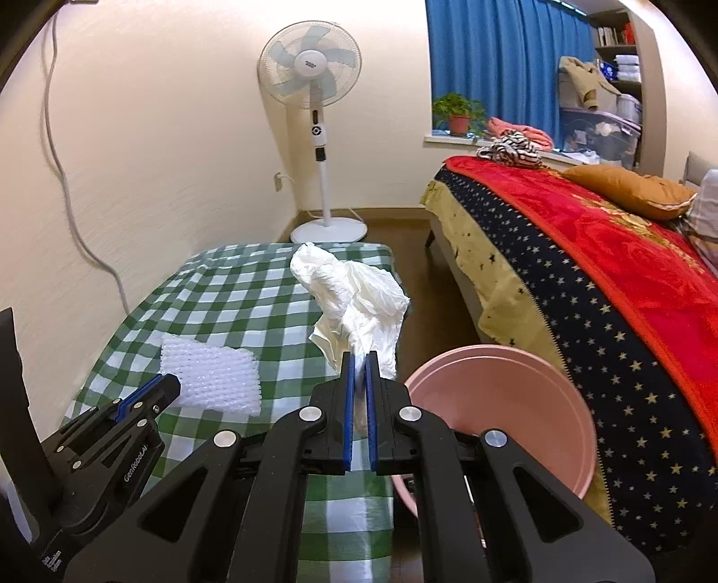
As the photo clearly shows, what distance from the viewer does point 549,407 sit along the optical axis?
27.9 centimetres

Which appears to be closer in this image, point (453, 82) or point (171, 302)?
point (171, 302)

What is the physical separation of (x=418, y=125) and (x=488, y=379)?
1.386 metres

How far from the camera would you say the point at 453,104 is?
131.5cm

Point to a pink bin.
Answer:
(507,403)

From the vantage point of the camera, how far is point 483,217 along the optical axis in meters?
0.574

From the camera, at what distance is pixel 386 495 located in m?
0.190

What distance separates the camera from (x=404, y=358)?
80.1 centimetres

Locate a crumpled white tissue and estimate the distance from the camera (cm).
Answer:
(354, 292), 13.4 cm

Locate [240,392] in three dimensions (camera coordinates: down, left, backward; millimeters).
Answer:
(81, 99, -206)

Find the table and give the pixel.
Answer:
[224,305]

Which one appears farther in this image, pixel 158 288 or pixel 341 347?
pixel 158 288

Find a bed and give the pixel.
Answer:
(605, 278)

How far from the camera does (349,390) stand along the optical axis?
0.307 feet

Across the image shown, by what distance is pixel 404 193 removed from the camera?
4.894 feet

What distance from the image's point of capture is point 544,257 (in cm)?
33.8

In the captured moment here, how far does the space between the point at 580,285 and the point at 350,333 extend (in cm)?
31.2

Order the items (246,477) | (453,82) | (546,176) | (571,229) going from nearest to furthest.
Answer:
(246,477) < (571,229) < (546,176) < (453,82)

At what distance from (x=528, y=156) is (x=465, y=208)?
34.2cm

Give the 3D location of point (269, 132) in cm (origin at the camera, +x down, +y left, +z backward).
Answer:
(-73.7, 40.7, -105.4)

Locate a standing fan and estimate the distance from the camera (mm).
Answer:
(313, 134), 1113 mm

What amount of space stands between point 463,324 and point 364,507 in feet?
2.636
